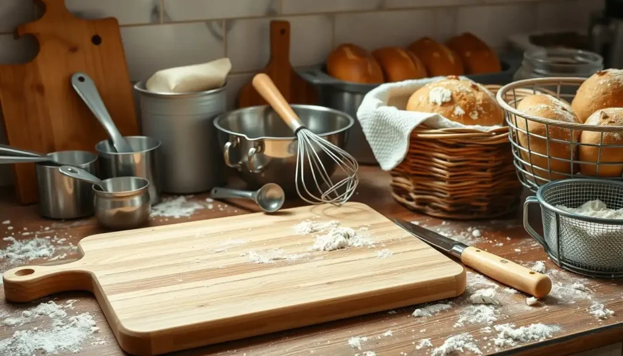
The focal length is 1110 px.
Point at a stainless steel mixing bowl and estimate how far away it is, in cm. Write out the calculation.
Location: (277, 142)
Endpoints: (223, 148), (346, 133)
Size in pixels = √((346 − 223)² + (148 − 133)²) = 124 px
Actual size ≈ 18.4 cm
Depth = focal length × actual size ÷ size in pixels = 1110 × 18.4 ÷ 124 = 164.7 cm
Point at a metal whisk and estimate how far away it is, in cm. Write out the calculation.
Location: (312, 153)
Endpoints: (258, 74), (344, 201)
Size in pixels = √((344 − 258)² + (201 − 74)²) = 153 px
Actual size ≈ 22.7 cm
Depth = focal length × actual size ÷ size in pixels = 1110 × 22.7 ÷ 153 = 164.7 cm
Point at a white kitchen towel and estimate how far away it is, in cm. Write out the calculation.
Location: (398, 120)
Endpoints: (362, 128), (499, 126)
Size in pixels = √((499 − 362)² + (128 − 126)²) = 137 px
Actual size ≈ 19.9 cm
Depth = focal length × actual size ÷ size in pixels = 1110 × 19.9 ÷ 137 = 161.2 cm
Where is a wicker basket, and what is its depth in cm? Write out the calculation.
Location: (459, 172)
Endpoints: (392, 179), (513, 167)
Size in pixels = √((513 − 392)² + (179 − 167)²) = 122 px
Actual size ≈ 17.4 cm
Depth = focal length × actual size ÷ size in pixels = 1110 × 17.4 ÷ 122 = 158.3 cm
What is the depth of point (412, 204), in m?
1.645
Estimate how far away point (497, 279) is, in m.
1.428
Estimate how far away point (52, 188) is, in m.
1.574
